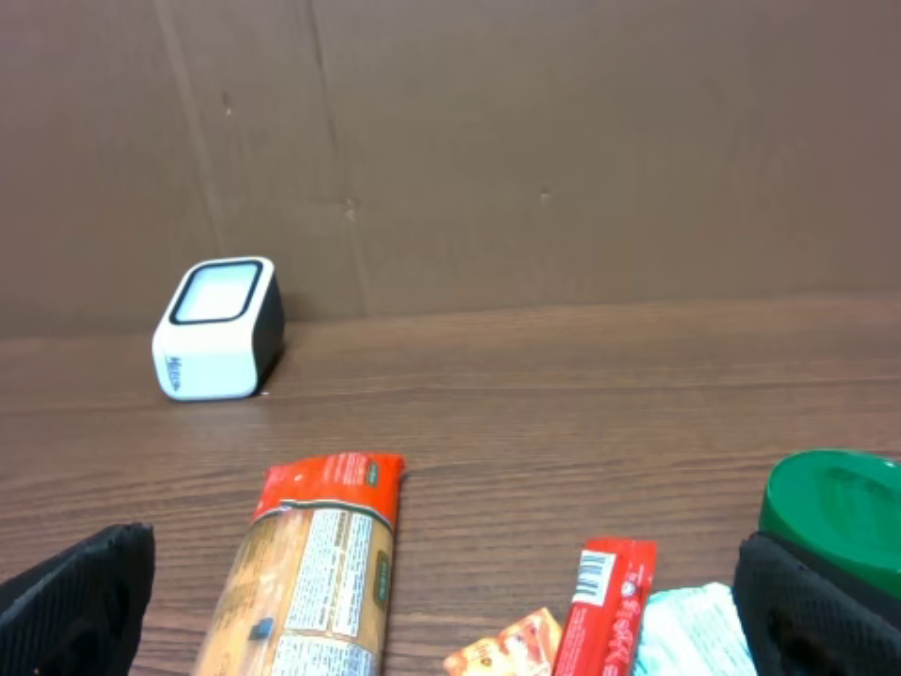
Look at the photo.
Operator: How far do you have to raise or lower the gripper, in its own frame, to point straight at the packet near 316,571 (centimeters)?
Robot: 15.3 centimeters down
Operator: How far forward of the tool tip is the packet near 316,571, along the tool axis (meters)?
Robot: roughly 0.146 meters
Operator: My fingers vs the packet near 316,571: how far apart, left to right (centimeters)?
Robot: 6.4 centimeters left
